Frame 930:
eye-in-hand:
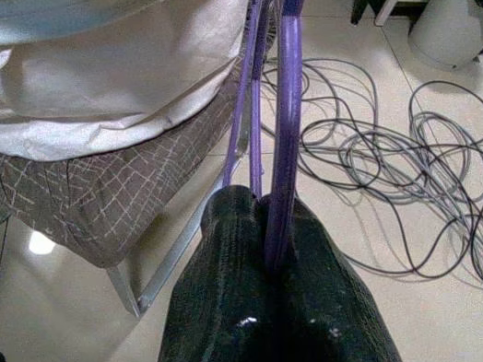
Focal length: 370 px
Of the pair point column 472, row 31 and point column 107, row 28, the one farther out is point column 472, row 31.
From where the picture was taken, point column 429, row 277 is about eight hundred fifty-three millimetres away.
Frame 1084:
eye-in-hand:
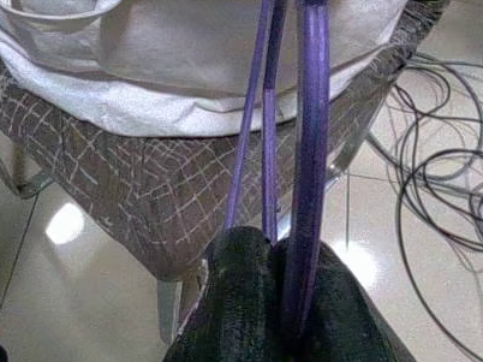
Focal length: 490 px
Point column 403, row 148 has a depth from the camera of nine hundred seventy-two millimetres.
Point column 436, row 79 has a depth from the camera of one thousand sixty-six millimetres.
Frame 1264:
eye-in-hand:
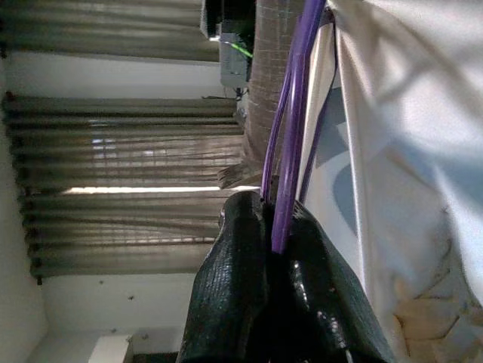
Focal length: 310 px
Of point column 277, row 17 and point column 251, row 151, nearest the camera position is point column 277, row 17.
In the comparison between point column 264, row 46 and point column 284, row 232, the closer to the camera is point column 284, row 232.
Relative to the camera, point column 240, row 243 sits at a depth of sixty-five millimetres.
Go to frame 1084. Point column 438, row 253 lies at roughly eight hundred seventy millimetres from the camera.
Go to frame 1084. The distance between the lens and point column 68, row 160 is four hundred twelve millimetres.
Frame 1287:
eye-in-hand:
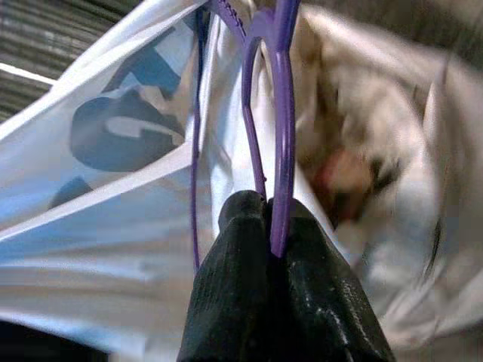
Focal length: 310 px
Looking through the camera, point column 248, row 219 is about seventy-two millimetres away.
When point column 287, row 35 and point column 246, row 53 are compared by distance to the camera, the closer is point column 287, row 35.
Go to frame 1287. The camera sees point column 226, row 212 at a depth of seventy-nine millimetres.
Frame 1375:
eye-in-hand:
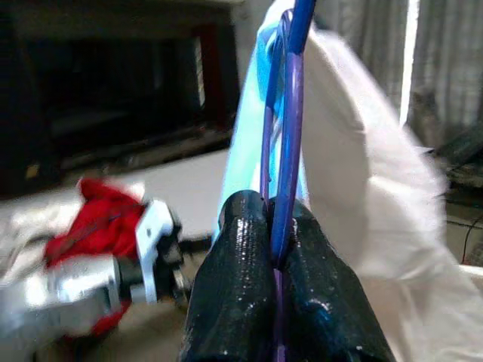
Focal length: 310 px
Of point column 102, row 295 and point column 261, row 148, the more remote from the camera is point column 102, row 295.
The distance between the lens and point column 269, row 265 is sixty-four millimetres.
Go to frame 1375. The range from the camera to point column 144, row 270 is three hundred thirty-five millimetres.
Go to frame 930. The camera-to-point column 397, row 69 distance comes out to one thousand one hundred sixty-six millimetres.
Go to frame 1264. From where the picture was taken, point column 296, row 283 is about fifty-nine millimetres away.
